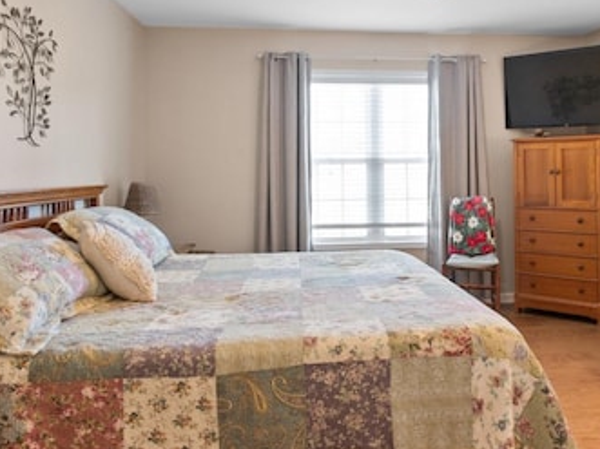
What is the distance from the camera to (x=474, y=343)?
5.29ft

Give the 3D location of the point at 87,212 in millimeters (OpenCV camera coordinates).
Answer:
(-1003, -65, 2670)

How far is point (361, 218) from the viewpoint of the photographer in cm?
468

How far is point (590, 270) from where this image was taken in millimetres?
3877

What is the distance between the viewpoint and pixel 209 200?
4618mm

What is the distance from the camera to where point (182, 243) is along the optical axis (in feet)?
15.2

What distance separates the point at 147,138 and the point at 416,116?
7.69ft

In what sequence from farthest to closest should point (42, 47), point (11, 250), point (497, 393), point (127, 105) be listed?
point (127, 105)
point (42, 47)
point (11, 250)
point (497, 393)

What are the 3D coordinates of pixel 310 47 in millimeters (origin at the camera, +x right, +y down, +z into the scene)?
(117, -1555, 4485)

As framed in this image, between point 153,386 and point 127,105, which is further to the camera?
point 127,105

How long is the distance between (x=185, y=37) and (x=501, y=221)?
323 cm

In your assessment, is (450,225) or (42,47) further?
(450,225)

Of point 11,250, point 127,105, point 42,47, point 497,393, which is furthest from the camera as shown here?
point 127,105

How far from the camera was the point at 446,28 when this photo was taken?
4.26 meters

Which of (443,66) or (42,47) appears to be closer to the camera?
(42,47)

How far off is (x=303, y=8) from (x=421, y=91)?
1339 mm

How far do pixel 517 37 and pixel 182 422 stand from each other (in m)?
4.31

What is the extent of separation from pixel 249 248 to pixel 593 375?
284cm

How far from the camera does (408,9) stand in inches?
151

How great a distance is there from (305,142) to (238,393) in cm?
311

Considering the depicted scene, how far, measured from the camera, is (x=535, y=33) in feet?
14.3

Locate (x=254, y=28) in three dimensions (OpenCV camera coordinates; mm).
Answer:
(-361, -1687, 4428)

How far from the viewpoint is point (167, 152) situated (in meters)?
4.61
